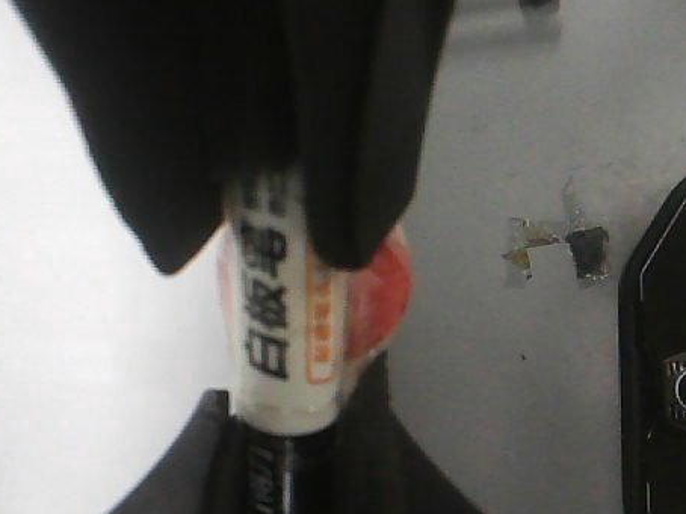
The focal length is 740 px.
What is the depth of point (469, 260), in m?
1.038
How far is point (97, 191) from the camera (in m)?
0.320
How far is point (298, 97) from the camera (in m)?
0.069
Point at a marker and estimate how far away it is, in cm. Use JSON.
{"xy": [286, 297], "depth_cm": 9.3}
